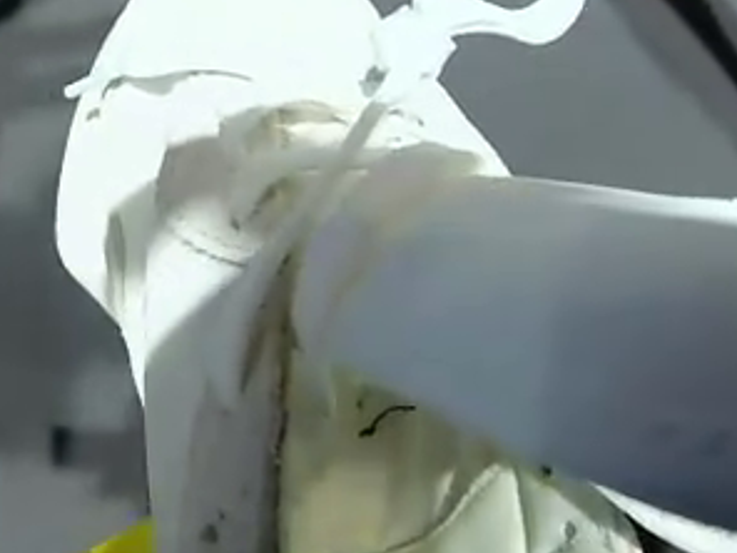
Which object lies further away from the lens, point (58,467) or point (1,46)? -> Point (1,46).
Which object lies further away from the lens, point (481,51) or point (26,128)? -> Point (481,51).
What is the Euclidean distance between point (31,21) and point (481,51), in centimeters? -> Around 22.7 cm.
